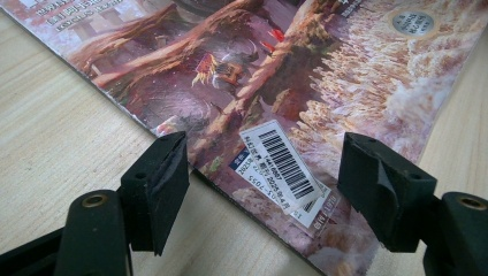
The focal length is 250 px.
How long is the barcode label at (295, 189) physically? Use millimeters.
About 41 millimeters, I think.

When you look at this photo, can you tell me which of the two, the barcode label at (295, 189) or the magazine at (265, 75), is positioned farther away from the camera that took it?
That would be the magazine.

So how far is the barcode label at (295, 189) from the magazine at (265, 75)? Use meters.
They're about 0.061 meters apart.

